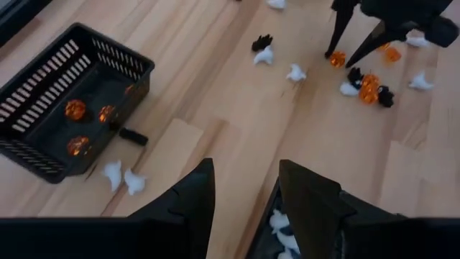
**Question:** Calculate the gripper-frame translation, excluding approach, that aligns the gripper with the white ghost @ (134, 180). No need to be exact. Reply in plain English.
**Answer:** 119mm to the left and 85mm down in the gripper's own frame.

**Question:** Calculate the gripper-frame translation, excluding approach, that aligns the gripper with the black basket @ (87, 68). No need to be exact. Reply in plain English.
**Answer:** 200mm to the left and 30mm up in the gripper's own frame.

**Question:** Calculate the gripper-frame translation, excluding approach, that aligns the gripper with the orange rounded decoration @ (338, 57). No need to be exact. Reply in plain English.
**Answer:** 151mm to the right and 42mm up in the gripper's own frame.

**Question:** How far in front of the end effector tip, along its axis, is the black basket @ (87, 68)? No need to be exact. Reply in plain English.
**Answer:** 216mm forward.

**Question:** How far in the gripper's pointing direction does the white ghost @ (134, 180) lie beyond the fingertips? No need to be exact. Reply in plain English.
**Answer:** 127mm ahead.

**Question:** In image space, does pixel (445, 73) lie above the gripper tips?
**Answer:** Yes.

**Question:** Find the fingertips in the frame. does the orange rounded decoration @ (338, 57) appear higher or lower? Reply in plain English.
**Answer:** The orange rounded decoration @ (338, 57) is higher in the frame.

